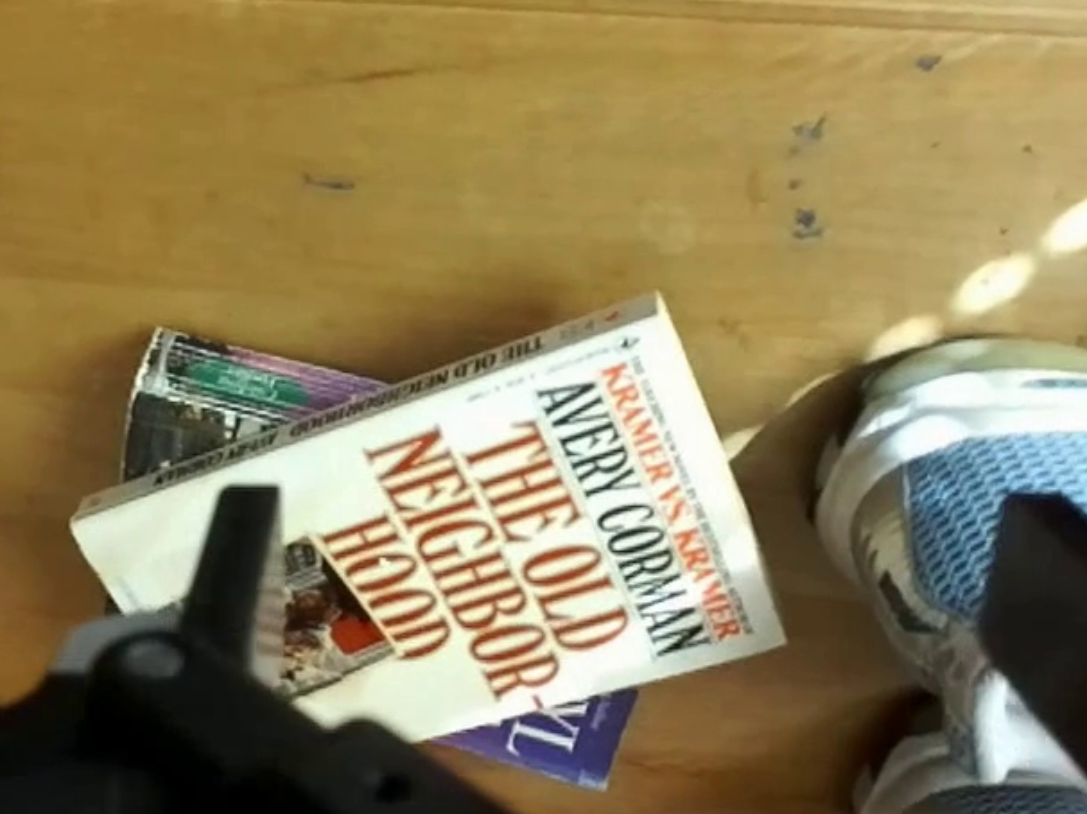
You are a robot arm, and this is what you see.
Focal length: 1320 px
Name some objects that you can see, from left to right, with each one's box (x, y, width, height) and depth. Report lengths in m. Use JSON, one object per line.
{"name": "white paperback book", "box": [72, 294, 712, 446], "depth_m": 0.355}
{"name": "purple book", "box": [122, 328, 513, 463], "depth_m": 0.375}

